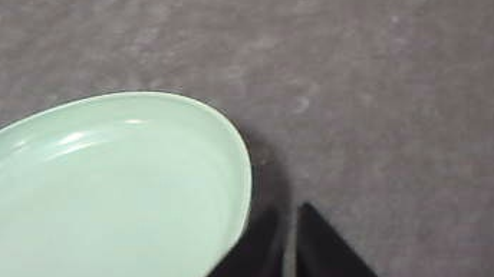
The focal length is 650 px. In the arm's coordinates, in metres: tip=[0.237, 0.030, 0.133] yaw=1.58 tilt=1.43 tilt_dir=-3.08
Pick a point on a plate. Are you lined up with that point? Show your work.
Plate: at (30, 260)
Where the gripper would land if it went straight down: below the picture
Gap right in the picture ≈ -0.157 m
Gap up in the picture ≈ 0.127 m
Picture right, in the arm's axes = (cos(yaw), sin(yaw)) = (cos(1.58), sin(1.58)) = (-0.009, 1.000)
Picture up, in the arm's axes = (-sin(yaw), cos(yaw)) = (-1.000, -0.009)
Move = gap right · picture right + gap up · picture up = -0.157 · (-0.009, 1.000) + 0.127 · (-1.000, -0.009) = (-0.126, -0.158) m
New position = tip + move = (0.237, 0.030) + (-0.126, -0.158) = (0.111, -0.128) m
Length of the move = √((-0.126)² + (-0.158)²) = 0.202 m
Lined up (within 0.02 m)? 0.202 ≥ 0.02, so no
